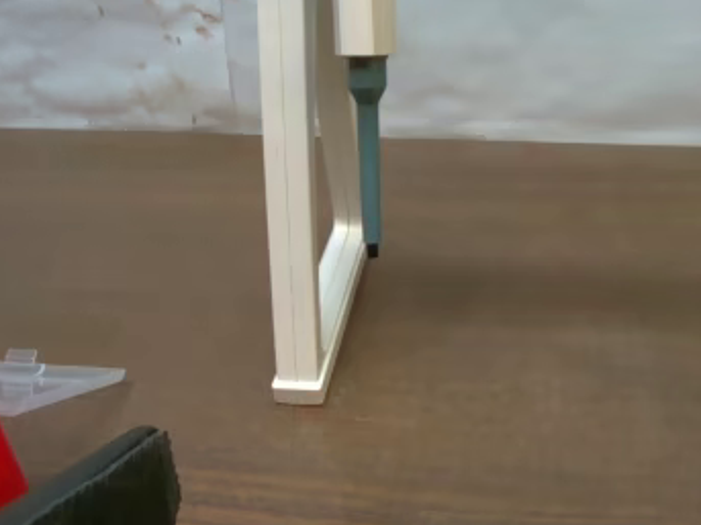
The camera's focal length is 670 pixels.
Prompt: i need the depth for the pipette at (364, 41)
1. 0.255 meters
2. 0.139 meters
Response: 1

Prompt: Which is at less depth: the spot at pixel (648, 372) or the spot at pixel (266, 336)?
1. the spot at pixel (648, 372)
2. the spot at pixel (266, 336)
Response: 1

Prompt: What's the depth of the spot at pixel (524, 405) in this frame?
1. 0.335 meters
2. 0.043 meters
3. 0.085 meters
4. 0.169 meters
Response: 1

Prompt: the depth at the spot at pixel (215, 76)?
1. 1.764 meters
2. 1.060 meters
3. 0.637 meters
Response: 3

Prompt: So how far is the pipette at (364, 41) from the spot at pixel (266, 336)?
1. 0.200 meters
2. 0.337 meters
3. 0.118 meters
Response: 1

